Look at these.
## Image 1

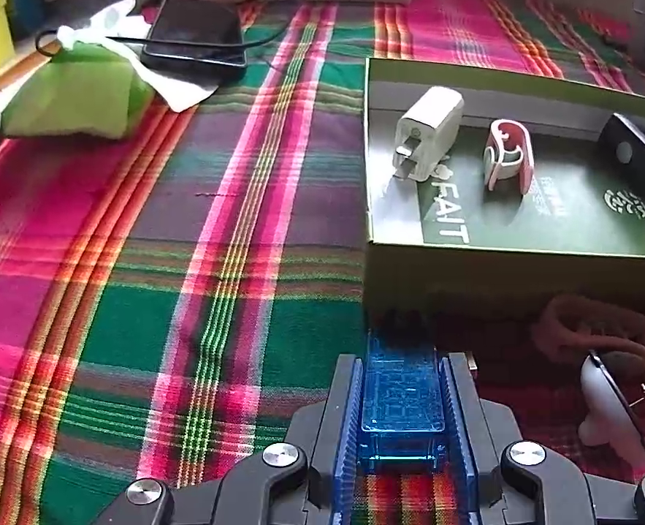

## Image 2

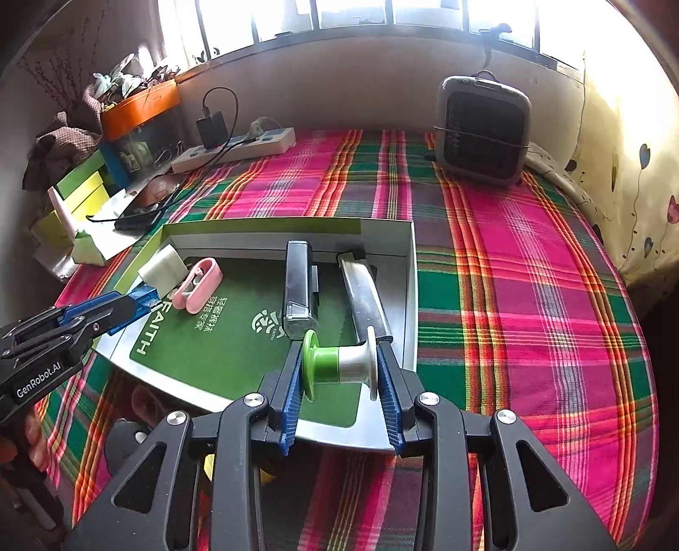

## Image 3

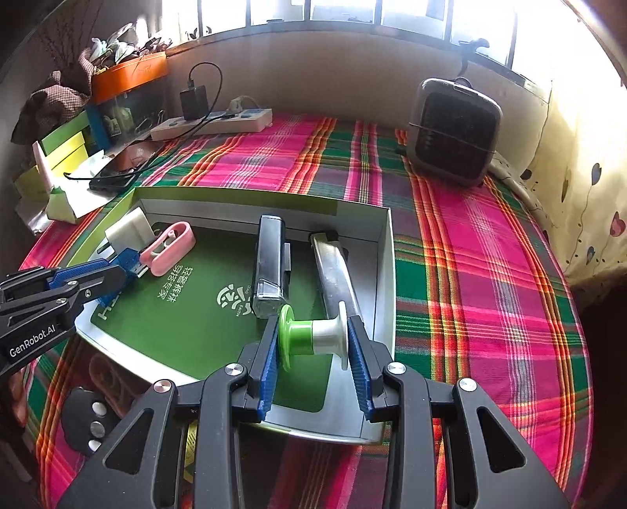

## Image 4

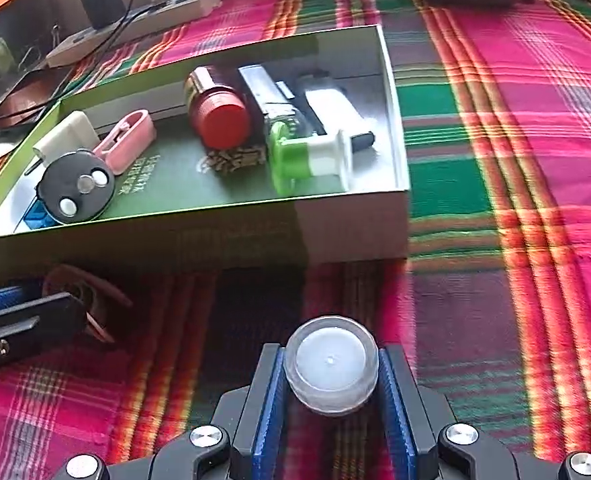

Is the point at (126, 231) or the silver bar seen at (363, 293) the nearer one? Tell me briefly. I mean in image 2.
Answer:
Pretty sure it's the silver bar seen at (363, 293).
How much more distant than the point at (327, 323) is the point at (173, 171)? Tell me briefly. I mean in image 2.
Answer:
It's 280 millimetres farther away.
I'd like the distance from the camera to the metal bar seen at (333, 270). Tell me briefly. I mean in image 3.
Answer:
Somewhere near 156 millimetres.
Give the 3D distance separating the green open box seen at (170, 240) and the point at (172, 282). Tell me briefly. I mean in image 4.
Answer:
About 24 millimetres.
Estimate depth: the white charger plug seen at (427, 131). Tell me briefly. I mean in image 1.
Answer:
It's 191 millimetres away.
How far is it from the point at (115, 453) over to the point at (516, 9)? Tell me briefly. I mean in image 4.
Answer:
That's roughly 438 millimetres.
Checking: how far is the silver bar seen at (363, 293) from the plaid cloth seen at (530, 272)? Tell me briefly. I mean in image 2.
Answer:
Estimated: 152 millimetres.
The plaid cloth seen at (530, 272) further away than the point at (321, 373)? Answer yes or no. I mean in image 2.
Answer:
Yes
